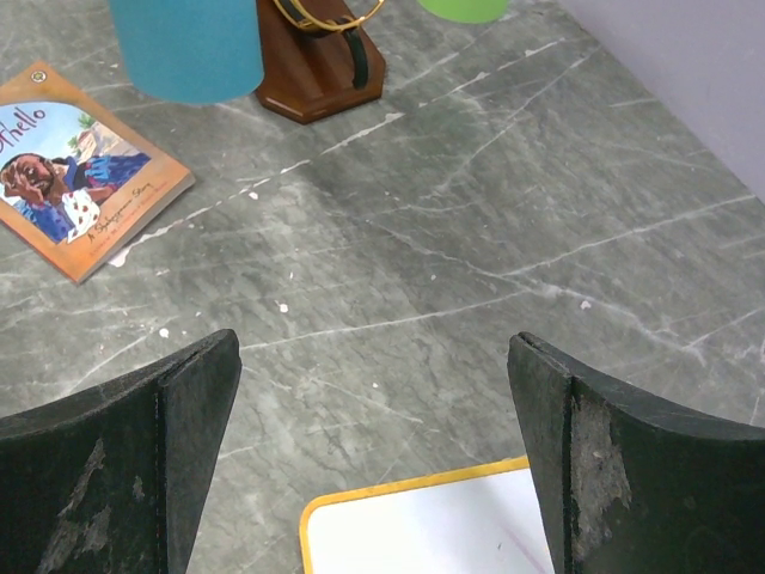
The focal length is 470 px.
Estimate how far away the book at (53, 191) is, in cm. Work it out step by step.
True span ≈ 13.3 cm
Opposite edges: (20, 236), (111, 115)
Apparent span = sqrt((111 - 20)^2 + (236 - 115)^2) = 151 px
Depth = focal length * true span / apparent span = 470 * 13.3 / 151 = 41.4 cm
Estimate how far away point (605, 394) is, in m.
0.09
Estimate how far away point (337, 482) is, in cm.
34.4
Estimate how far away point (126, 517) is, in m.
0.08
